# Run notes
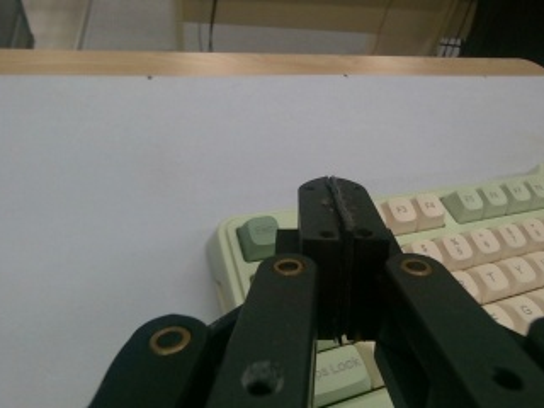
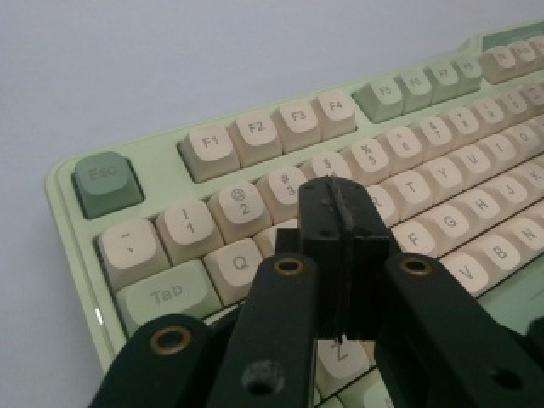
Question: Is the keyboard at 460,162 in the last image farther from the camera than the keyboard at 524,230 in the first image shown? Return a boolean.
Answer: false

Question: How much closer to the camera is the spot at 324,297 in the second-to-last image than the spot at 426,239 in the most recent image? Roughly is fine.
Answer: 5 centimetres

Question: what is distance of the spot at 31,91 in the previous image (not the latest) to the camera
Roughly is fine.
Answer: approx. 29 centimetres

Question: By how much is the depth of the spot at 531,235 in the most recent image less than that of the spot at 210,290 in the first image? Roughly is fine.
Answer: 5 centimetres

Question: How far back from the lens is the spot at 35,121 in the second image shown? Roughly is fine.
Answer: approx. 18 centimetres

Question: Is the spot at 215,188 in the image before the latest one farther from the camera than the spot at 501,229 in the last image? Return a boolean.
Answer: true

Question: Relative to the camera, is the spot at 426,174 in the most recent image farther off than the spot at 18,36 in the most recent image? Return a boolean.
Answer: false

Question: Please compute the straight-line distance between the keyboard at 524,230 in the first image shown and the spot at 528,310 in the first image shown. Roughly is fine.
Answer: approx. 5 centimetres

